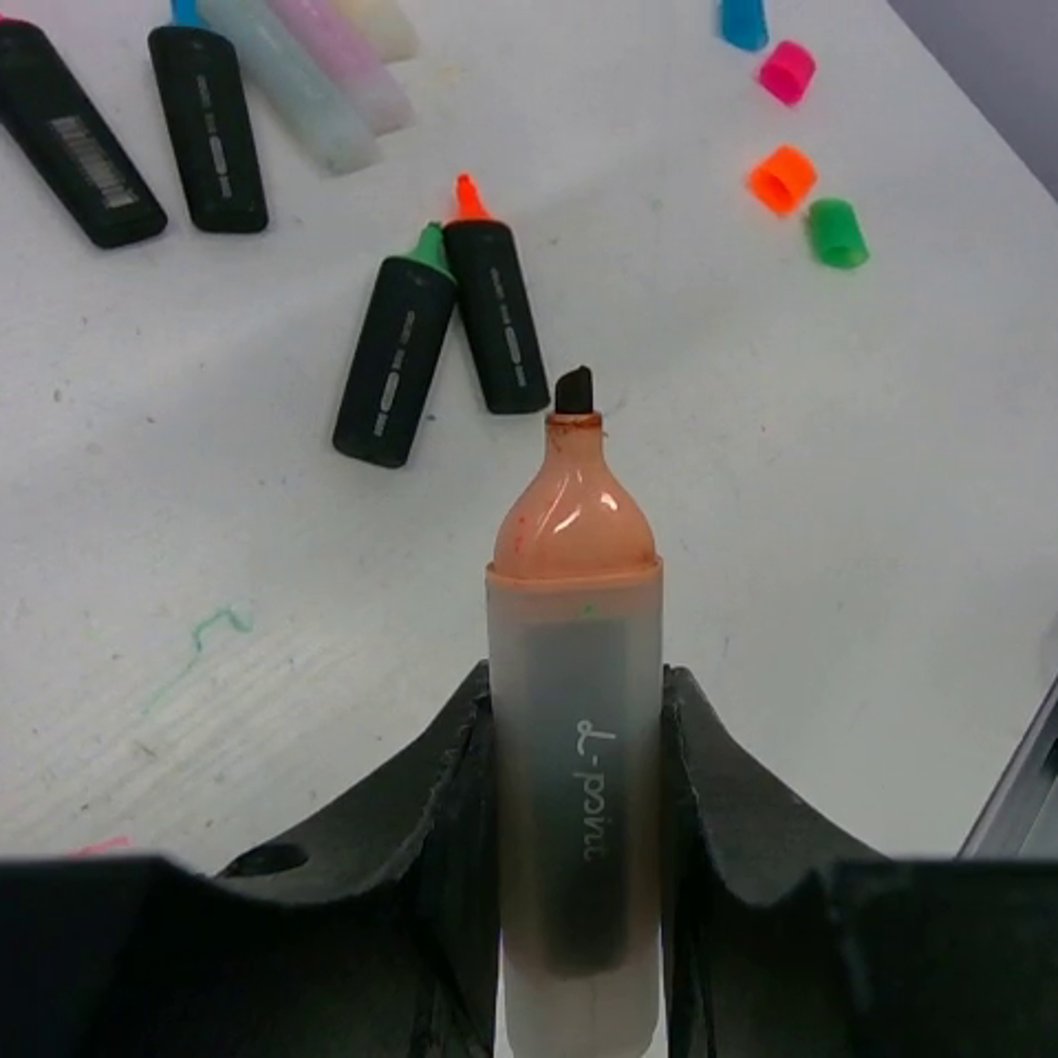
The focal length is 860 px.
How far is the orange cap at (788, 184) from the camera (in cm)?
42.2
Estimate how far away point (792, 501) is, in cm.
35.6
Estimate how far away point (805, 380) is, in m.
0.386
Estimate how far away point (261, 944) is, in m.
0.042
